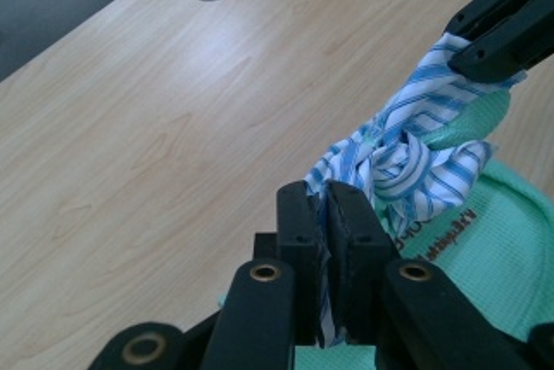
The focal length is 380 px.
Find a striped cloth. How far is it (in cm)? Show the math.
Position in the image: (416, 178)
Endpoints: (387, 103), (469, 187)
Size in the image = √((469 − 387)² + (187 − 103)²) = 117 px
Physical size ≈ 4.3 cm
Distance from the camera = focal length × physical size ÷ size in the image = 380 × 4.3 ÷ 117 = 14.0 cm
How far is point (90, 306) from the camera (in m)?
0.223
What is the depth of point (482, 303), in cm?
19.2
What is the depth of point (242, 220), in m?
0.238
